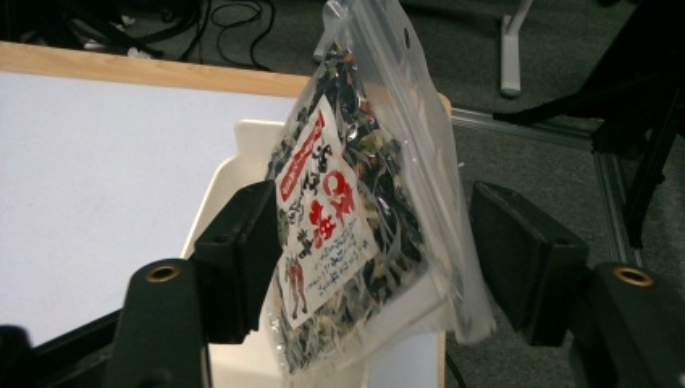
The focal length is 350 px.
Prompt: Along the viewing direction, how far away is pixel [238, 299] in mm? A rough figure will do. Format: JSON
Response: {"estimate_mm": 72}

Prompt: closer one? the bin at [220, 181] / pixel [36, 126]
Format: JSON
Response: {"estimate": "bin at [220, 181]"}

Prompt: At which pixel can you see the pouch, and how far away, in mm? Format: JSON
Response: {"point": [356, 219], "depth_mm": 167}

